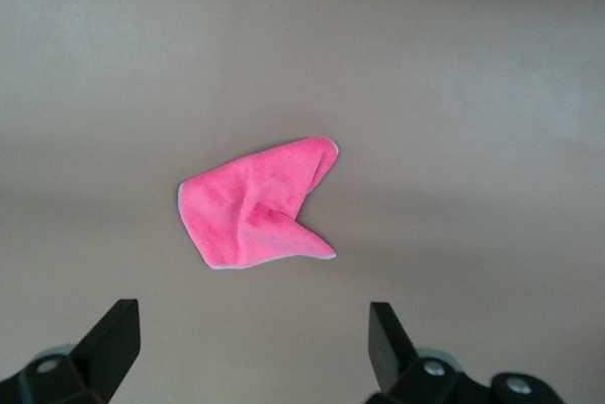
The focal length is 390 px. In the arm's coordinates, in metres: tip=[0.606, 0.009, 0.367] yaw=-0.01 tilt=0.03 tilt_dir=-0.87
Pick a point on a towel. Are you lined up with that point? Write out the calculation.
Towel: at (259, 210)
Where the gripper would land: (268, 177)
Error right in the picture ~ -0.012 m
Error up in the picture ~ -0.045 m
Picture right, in the arm's axes = (cos(yaw), sin(yaw)) = (cos(-0.01), sin(-0.01)) = (1.000, -0.010)
Picture up, in the arm's axes = (-sin(yaw), cos(yaw)) = (0.010, 1.000)
Move = error right * picture right + error up * picture up = -0.012 * (1.000, -0.010) + (-0.045) * (0.010, 1.000) = (-0.012, -0.045) m
Target = tip + move = (0.606, 0.009) + (-0.012, -0.045) = (0.594, -0.036) m
Length of the move = sqrt((-0.012)**2 + (-0.045)**2) = 0.047 m
Lined up (within 0.02 m)? 0.047 >= 0.02, so no
